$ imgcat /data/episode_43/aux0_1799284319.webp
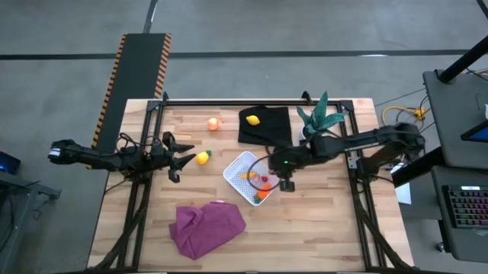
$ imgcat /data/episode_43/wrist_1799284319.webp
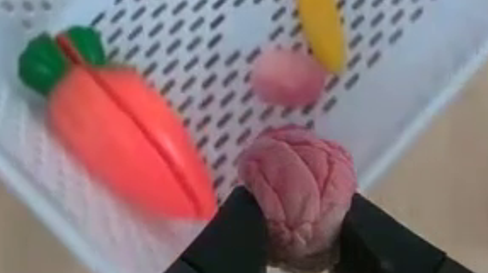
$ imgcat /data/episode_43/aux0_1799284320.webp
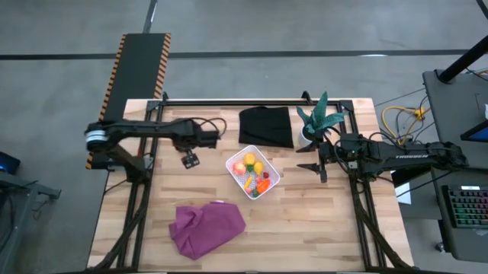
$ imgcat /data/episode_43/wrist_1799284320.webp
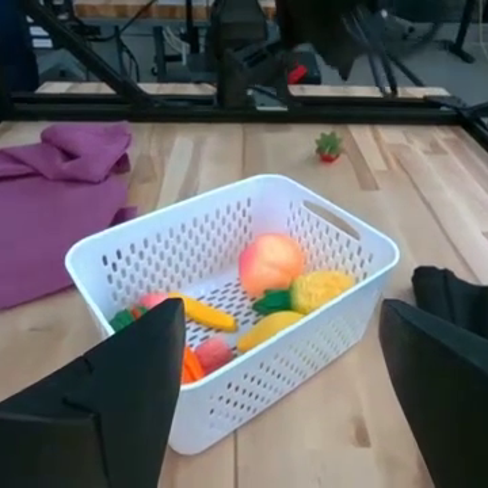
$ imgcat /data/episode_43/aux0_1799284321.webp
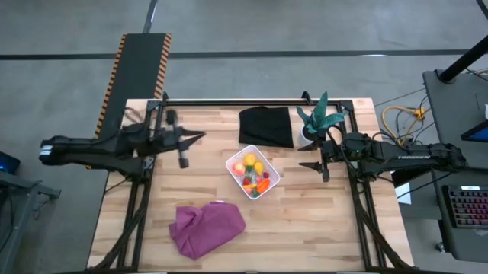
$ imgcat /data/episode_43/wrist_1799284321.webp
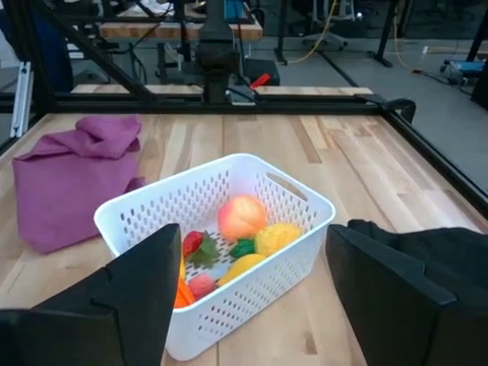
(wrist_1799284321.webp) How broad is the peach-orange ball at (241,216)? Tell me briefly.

Somewhere near 2.2 inches.

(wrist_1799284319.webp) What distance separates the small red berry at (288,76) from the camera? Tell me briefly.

It's 8.9 inches away.

